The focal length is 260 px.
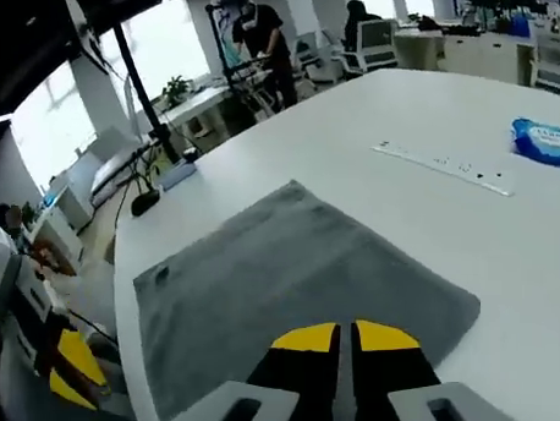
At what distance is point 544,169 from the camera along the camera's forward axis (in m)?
0.241

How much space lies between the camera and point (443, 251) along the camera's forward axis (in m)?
0.240

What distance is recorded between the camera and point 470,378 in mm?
135

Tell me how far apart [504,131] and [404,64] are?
3334 millimetres

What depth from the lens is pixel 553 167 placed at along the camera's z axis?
23.4 centimetres

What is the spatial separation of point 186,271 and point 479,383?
0.400 m

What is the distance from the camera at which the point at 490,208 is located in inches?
9.74

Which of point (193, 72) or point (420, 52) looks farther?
point (193, 72)

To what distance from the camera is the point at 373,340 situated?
0.274 ft

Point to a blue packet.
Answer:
(558,142)

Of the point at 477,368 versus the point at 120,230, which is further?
the point at 120,230

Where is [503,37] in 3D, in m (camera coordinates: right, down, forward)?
(2.177, -1.869, 1.449)

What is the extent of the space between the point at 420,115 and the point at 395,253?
0.403 m

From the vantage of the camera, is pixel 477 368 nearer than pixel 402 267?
Yes

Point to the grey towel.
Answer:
(286, 289)

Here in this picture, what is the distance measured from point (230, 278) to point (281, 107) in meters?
2.459

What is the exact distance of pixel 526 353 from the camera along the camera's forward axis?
11.8 cm

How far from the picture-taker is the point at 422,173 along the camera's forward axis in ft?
1.149

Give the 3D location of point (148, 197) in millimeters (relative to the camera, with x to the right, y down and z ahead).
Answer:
(-370, -33, 653)
